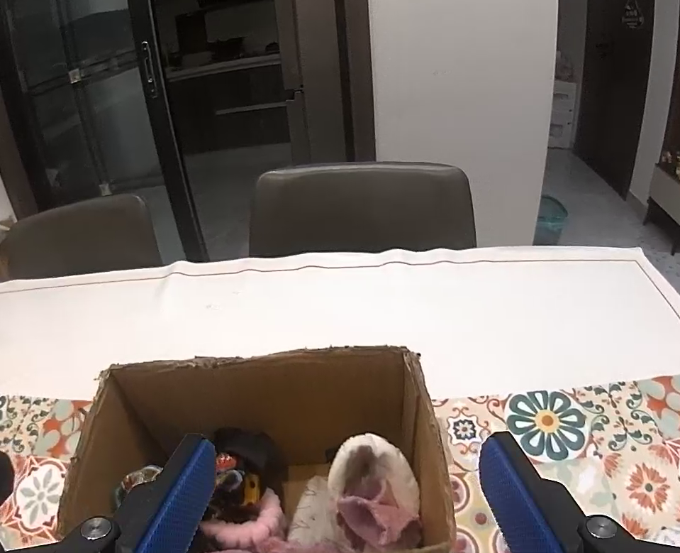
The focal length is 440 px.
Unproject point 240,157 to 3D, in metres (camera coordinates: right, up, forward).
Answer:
(-0.797, 0.960, 3.368)

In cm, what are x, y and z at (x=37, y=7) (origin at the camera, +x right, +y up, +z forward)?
(-118.0, 110.3, 117.1)

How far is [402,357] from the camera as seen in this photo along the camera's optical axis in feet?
1.00

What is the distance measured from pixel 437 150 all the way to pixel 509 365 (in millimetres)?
1077

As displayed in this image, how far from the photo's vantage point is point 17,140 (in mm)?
1465

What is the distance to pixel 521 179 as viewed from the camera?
4.735 ft

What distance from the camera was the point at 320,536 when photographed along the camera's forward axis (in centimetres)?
29.5

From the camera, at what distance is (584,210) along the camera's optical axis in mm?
2389

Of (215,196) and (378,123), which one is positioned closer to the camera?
(378,123)

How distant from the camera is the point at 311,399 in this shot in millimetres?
326

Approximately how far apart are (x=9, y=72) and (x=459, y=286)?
191.4 centimetres

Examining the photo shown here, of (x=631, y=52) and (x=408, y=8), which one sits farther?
(x=631, y=52)

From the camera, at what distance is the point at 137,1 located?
3.902ft

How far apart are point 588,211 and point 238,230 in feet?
6.86

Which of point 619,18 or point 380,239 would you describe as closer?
point 380,239

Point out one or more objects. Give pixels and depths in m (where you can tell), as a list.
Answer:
- brown cardboard box [270, 362]: 0.304 m
- pink fluffy band [244, 532]

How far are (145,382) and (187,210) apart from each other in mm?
1487

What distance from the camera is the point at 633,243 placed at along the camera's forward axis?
2.06 metres
